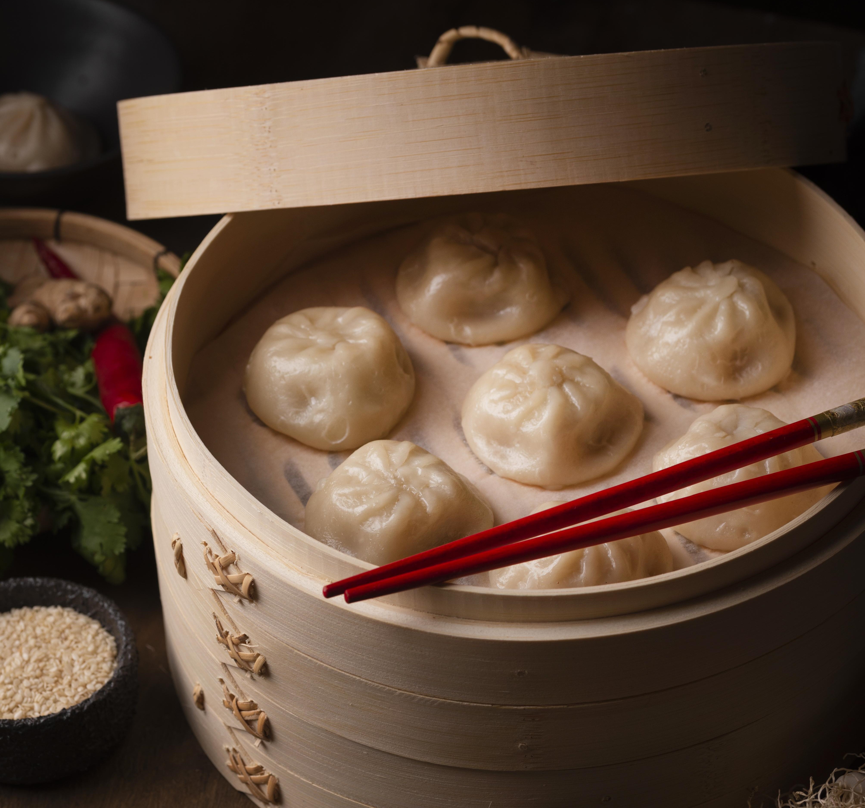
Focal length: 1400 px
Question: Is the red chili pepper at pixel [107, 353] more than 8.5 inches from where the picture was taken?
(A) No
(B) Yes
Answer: B

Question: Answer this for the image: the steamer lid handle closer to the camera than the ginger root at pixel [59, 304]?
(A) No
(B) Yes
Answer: B

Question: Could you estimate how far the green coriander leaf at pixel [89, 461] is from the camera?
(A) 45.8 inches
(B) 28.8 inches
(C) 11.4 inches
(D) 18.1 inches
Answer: D

